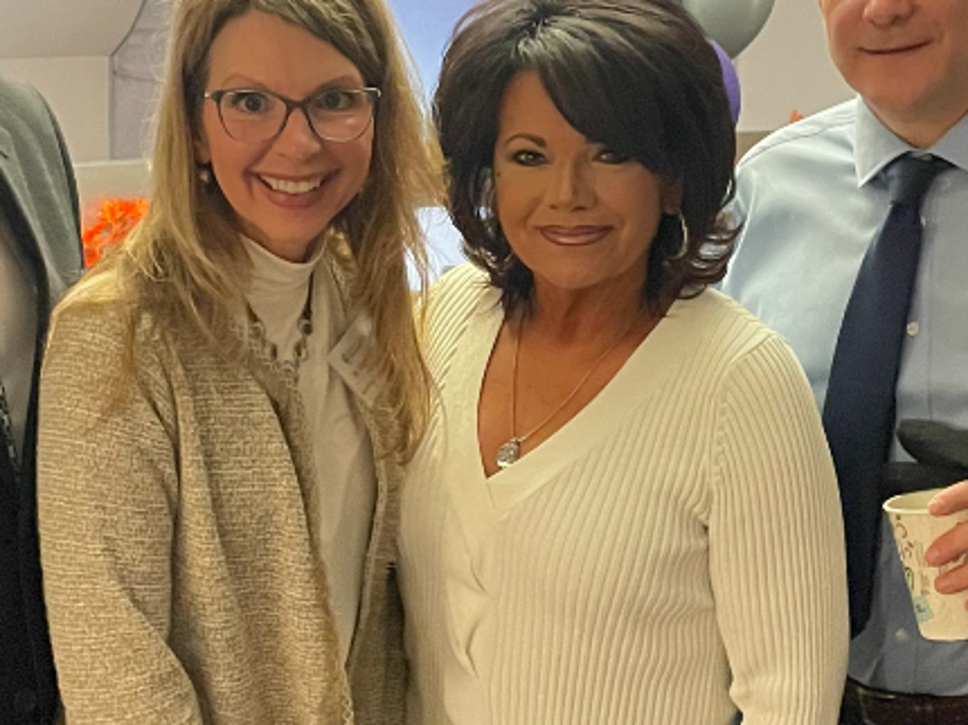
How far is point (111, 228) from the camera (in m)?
3.689
